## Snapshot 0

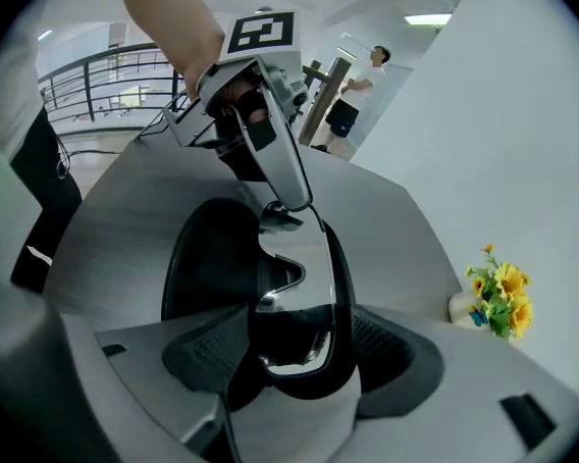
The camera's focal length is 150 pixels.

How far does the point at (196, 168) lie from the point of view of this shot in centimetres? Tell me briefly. Roughly 20.2 cm.
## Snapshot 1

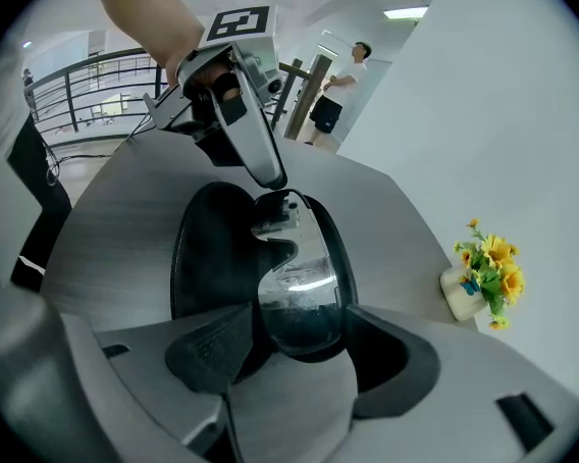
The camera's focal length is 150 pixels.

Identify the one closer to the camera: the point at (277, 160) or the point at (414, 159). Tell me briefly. The nearer one is the point at (277, 160).
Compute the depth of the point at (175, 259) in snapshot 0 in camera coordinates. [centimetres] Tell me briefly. Roughly 8.5 cm from the viewpoint.
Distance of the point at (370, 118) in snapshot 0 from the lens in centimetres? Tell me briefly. I'd estimate 251.6 cm.
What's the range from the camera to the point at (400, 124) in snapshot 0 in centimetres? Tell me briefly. About 49.8 cm.
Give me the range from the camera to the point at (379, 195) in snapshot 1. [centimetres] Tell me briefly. 36.9 cm.
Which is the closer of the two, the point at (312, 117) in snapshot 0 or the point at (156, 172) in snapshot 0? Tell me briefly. Pretty sure it's the point at (156, 172) in snapshot 0.
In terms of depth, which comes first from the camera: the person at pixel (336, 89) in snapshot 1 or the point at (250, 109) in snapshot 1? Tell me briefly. The point at (250, 109) in snapshot 1 is closer.
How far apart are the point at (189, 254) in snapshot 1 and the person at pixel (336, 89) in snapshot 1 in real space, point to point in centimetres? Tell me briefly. It comes to 209.1 cm.
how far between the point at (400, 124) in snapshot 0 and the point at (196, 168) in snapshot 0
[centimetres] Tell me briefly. I get 78.2 cm.
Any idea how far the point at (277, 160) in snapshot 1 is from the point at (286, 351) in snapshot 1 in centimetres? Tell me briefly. Just about 14.6 cm.
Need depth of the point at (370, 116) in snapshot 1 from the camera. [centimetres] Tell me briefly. Maybe 59.1 cm.
